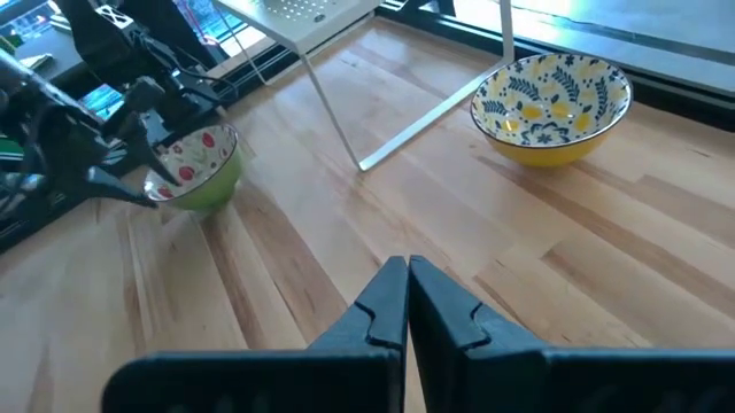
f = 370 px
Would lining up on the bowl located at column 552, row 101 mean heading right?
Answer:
Yes.
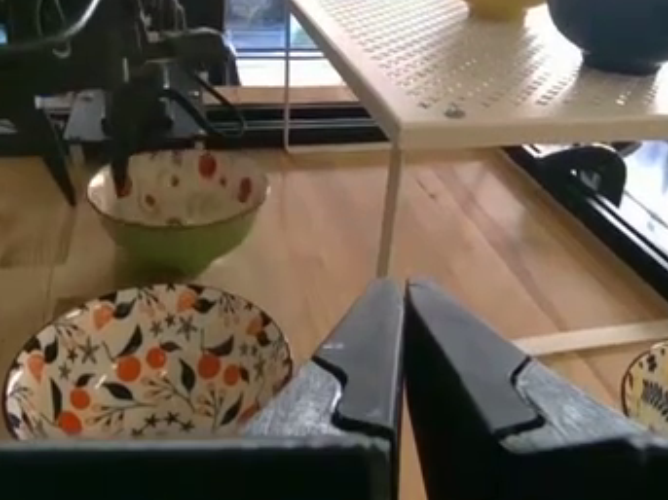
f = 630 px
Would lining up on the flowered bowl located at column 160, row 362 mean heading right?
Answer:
No.
